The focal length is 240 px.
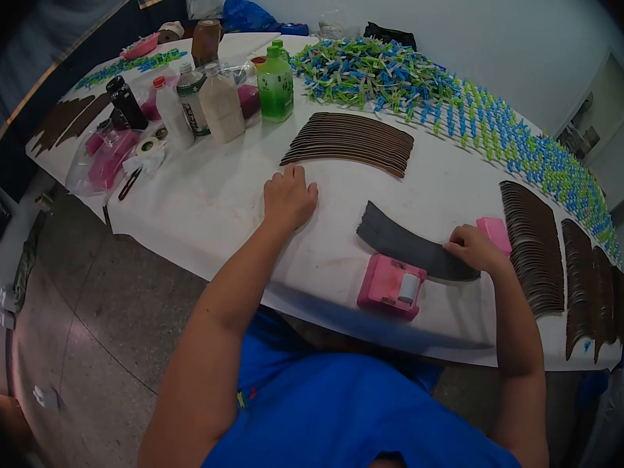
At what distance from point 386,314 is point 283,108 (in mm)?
548

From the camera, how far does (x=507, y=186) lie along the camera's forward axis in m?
0.542

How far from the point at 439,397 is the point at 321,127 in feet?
4.140

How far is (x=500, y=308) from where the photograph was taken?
1.034ft

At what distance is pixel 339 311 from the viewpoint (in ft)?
1.406

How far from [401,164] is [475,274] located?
31.7cm

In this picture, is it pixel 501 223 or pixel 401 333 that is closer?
pixel 401 333

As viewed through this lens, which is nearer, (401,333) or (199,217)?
(401,333)

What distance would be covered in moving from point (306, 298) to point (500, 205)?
0.585 meters

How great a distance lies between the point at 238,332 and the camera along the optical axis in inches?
12.12

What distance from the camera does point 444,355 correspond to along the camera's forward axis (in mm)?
404

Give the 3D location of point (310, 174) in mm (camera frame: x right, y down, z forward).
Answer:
(-4, -135, 533)

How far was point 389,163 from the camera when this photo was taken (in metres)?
0.544

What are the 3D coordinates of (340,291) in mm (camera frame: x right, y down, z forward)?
(52, 104, 426)

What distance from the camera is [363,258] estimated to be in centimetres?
45.4

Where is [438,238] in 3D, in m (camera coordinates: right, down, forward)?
(0.271, 0.009, 0.462)

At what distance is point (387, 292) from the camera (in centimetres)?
39.3

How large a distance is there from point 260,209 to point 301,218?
0.325ft

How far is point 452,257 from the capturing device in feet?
1.452

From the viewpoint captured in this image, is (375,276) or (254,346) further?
(254,346)

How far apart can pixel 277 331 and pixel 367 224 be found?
31.1 cm
